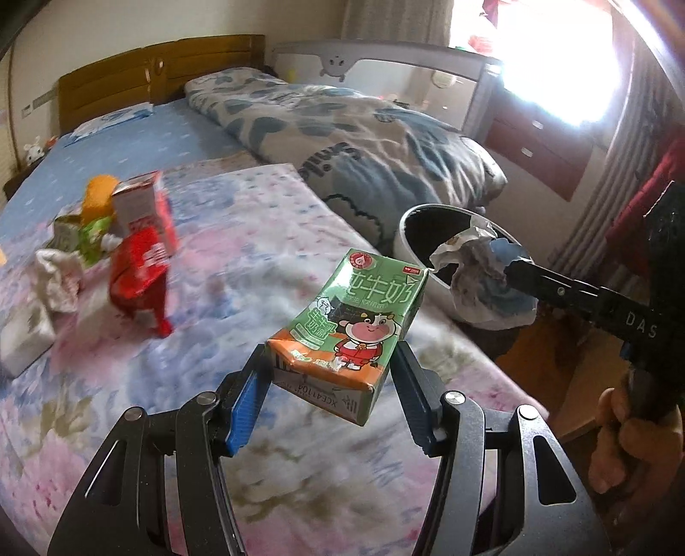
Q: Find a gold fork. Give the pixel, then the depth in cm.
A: Not in this picture
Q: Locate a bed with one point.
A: column 265, row 265
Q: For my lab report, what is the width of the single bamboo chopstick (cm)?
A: Not in view
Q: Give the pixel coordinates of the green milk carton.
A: column 349, row 324
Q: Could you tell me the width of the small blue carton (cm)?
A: Small blue carton not visible
